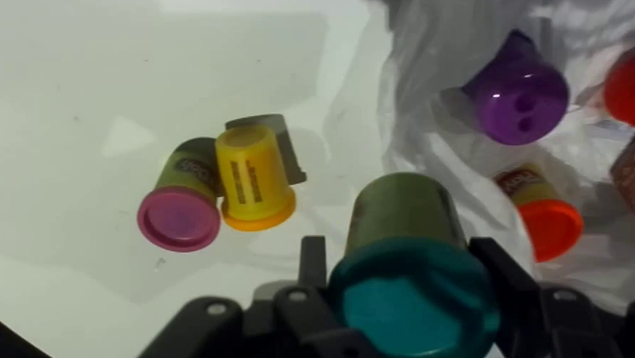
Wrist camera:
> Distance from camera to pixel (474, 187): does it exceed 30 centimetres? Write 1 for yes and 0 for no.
0
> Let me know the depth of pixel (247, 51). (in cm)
Approximately 31.3 centimetres.
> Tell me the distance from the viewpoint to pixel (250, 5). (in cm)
Maybe 29.6 centimetres.
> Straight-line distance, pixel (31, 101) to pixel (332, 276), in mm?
Best guess: 275 millimetres.
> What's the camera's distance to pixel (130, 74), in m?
I'd estimate 0.320 metres.
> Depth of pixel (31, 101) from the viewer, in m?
The camera is 0.331 metres from pixel (31, 101).
